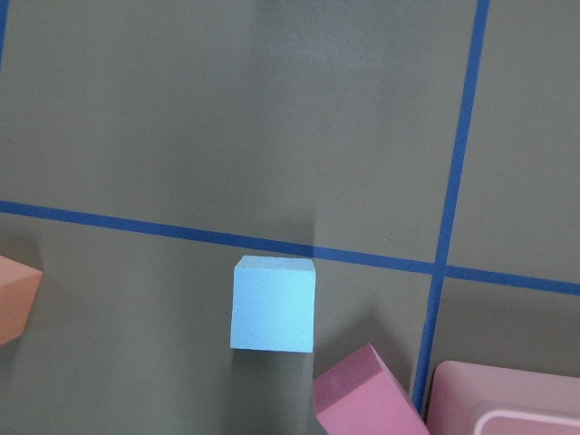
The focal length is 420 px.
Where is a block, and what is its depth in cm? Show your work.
Position in the image: (273, 310)
Opposite edges: (233, 301), (313, 306)
Size in pixels = √((313 − 233)² + (306 − 301)²) = 80 px
Physical size ≈ 5.0 cm
Distance from the camera = focal length × physical size / size in pixels = 420 × 5.0 / 80 = 26.2 cm
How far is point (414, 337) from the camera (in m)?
0.36
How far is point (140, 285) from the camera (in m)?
0.36
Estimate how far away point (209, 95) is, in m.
0.35
